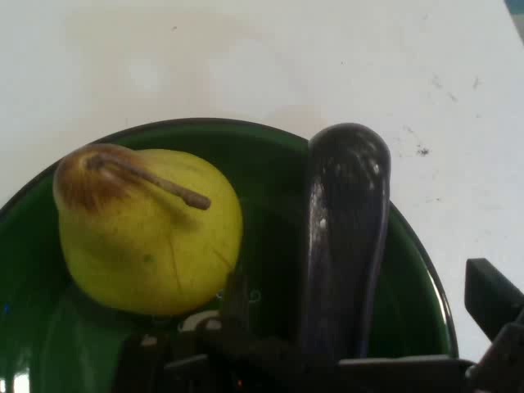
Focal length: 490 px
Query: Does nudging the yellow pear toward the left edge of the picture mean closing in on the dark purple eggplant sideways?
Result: no
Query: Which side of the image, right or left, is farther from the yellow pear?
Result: right
